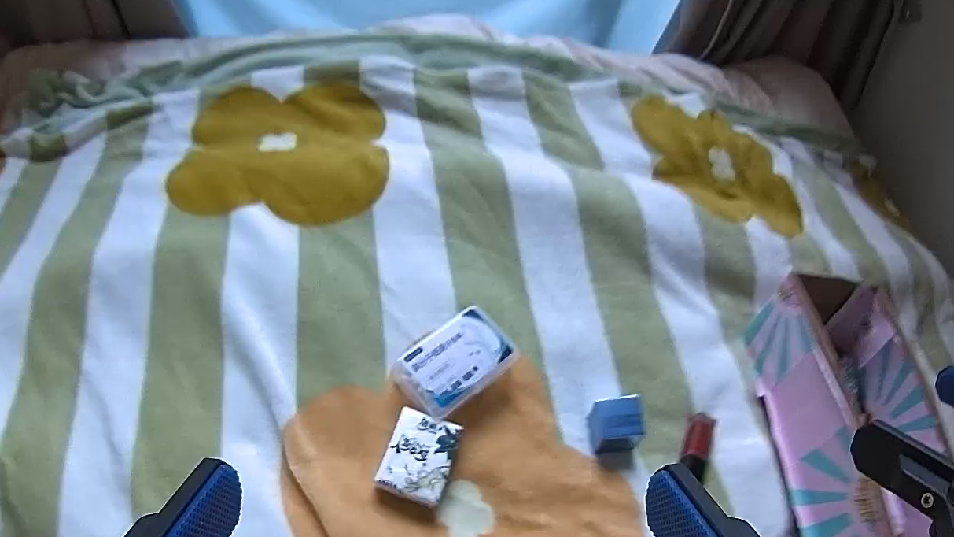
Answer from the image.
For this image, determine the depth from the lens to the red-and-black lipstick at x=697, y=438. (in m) 0.368 m
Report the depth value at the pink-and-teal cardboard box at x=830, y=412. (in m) 0.309 m
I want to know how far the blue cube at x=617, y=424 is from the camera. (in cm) 35.8 cm
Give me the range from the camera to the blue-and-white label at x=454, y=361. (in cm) 36.8 cm
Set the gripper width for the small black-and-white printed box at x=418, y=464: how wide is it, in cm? 4.9 cm
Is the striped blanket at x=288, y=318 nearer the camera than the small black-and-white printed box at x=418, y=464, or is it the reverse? the small black-and-white printed box
